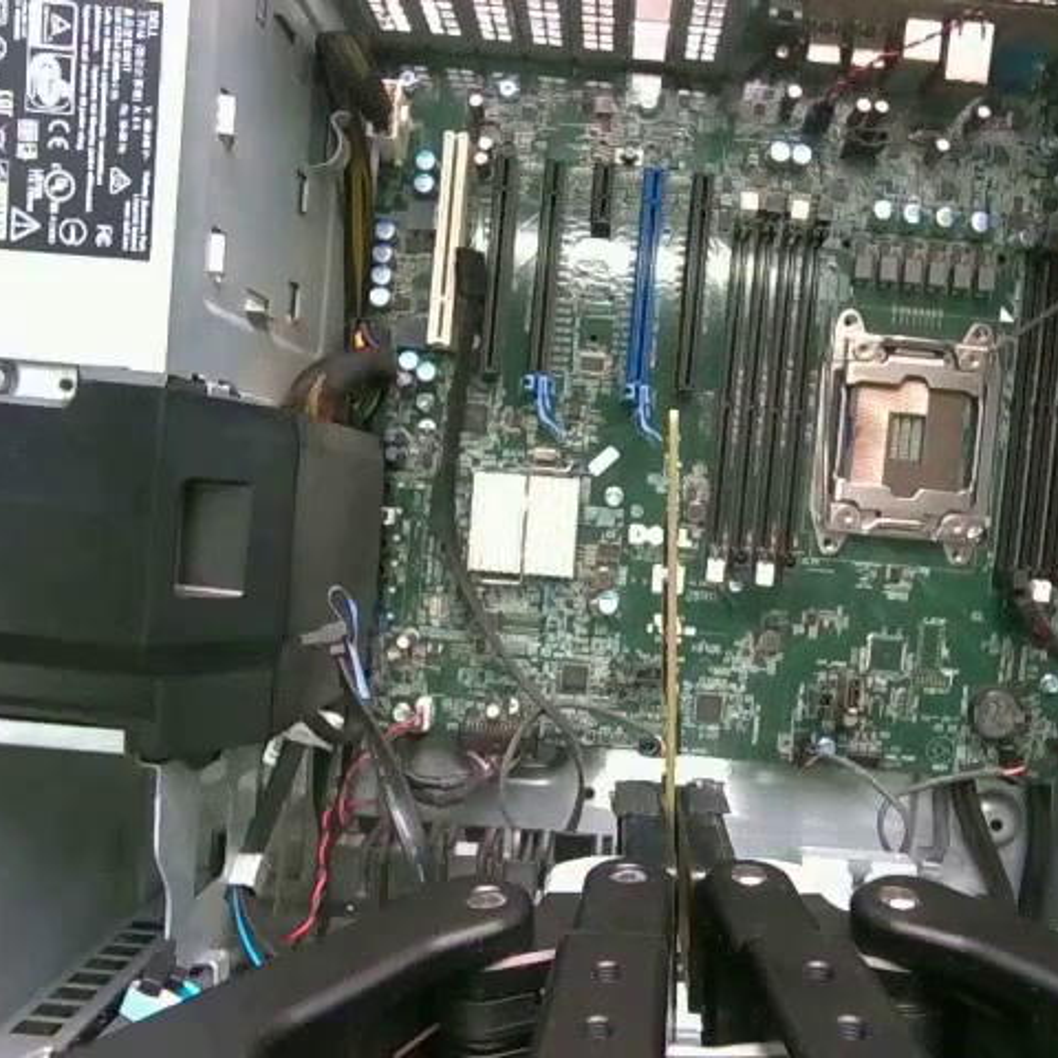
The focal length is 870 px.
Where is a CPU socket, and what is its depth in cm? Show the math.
Pixel: (907, 406)
Endpoints: (897, 536), (915, 339)
Size in pixels = sqrt((915 - 897)^2 + (536 - 339)^2) = 198 px
Real size: about 8.4 cm
Depth = focal length * real size / size in pixels = 870 * 8.4 / 198 = 36.9 cm
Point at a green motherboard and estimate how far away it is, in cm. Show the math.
Pixel: (990, 199)
Endpoints: (732, 756), (766, 85)
Size in pixels = sqrt((766 - 732)^2 + (756 - 85)^2) = 672 px
Real size: about 28.7 cm
Depth = focal length * real size / size in pixels = 870 * 28.7 / 672 = 37.2 cm
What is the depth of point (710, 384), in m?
0.368
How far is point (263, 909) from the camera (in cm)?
31.7
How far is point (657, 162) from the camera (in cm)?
36.5
